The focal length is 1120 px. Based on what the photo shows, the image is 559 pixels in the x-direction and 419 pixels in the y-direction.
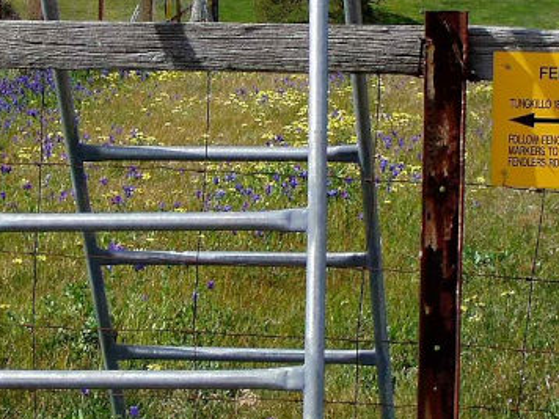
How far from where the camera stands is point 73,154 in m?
3.79

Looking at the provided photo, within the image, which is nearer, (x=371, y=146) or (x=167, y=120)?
(x=371, y=146)

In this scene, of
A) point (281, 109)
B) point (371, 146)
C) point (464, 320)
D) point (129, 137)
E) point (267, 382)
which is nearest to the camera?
point (267, 382)

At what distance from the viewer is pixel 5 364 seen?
4842mm

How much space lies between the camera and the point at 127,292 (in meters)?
5.58

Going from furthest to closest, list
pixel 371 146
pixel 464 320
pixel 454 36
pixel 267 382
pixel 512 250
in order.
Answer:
pixel 512 250 > pixel 464 320 > pixel 371 146 > pixel 454 36 > pixel 267 382

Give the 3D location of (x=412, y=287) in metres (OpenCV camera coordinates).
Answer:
(0.68, 0.40, 5.77)

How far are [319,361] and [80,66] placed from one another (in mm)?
1277

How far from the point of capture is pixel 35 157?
781cm

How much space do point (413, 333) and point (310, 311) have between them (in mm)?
2878

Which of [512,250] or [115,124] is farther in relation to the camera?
[115,124]

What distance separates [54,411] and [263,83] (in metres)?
7.79

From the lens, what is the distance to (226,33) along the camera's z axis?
128 inches

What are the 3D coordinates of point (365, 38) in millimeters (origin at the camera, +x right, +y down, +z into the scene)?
(249, -499, 3238)

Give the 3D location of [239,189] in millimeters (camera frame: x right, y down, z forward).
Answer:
(-251, -129, 6957)

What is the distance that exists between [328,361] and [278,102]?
21.6ft

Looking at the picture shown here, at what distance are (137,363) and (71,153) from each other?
1367 mm

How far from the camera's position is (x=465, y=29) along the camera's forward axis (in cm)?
317

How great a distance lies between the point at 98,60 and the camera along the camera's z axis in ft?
10.8

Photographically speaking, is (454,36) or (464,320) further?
(464,320)

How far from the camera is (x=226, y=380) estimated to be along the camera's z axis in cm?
262

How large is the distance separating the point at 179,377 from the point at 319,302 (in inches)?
14.8

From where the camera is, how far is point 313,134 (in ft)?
8.62
